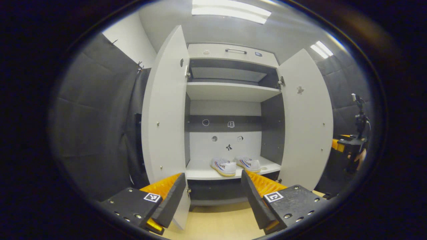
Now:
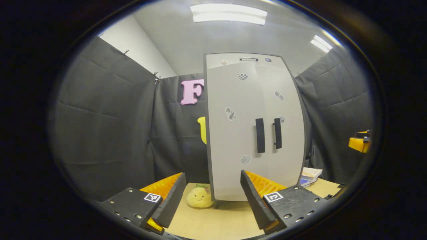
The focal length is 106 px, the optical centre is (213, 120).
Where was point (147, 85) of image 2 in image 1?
[128, 75]
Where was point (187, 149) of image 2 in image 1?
hidden
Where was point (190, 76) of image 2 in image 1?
hidden
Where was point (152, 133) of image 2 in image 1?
[127, 125]
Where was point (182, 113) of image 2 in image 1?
hidden
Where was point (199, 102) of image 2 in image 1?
hidden
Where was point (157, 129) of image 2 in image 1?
[132, 122]
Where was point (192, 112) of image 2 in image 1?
hidden
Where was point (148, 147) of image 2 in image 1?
[123, 140]
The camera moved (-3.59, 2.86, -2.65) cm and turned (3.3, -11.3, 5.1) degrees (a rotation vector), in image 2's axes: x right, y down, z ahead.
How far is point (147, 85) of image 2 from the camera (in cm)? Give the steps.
In image 1: (128, 75)
Lens distortion: too large to triangulate
Depth ≈ 104.3 cm
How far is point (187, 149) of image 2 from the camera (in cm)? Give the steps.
In image 1: hidden, so can't triangulate
Depth ≈ 99.7 cm
